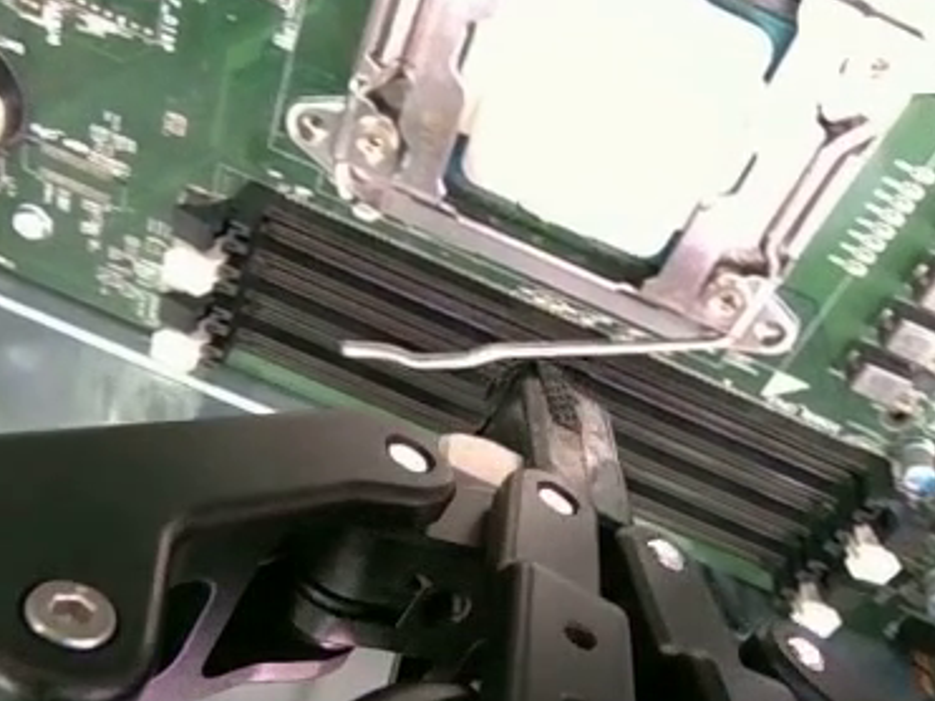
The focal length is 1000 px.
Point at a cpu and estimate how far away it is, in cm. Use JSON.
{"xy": [626, 102], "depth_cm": 16.2}
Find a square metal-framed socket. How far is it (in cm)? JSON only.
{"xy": [404, 86], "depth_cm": 17.0}
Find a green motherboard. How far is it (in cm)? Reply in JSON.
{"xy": [76, 49], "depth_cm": 18.5}
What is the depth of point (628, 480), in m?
0.224
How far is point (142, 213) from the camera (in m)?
0.206
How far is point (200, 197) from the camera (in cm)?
20.0
